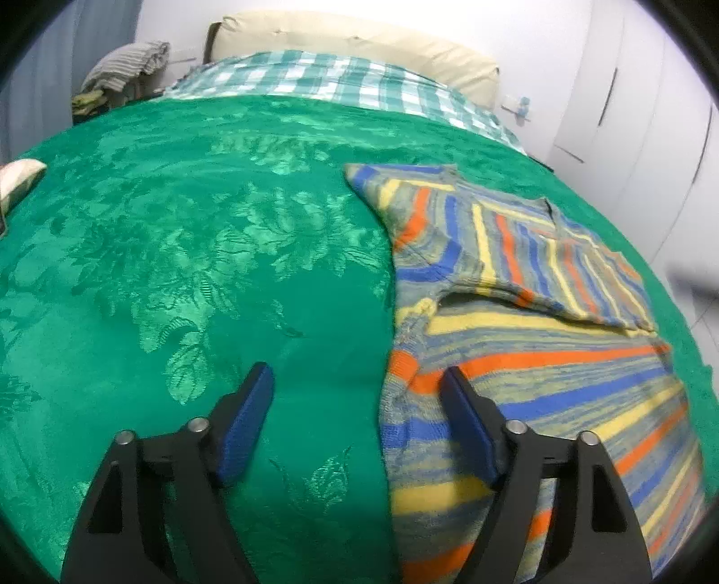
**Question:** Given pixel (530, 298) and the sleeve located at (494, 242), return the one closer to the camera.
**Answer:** Pixel (530, 298) is closer to the camera.

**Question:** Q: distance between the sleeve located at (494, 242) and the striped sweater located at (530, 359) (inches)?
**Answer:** That's roughly 4 inches.

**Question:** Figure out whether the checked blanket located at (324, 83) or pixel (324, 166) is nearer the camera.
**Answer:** Going with pixel (324, 166).

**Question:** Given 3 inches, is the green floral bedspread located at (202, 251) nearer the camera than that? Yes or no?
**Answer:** no

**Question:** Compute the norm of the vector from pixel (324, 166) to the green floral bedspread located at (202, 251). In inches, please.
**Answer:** I get 6 inches.

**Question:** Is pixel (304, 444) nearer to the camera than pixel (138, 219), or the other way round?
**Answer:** Pixel (304, 444) is the nearer one.

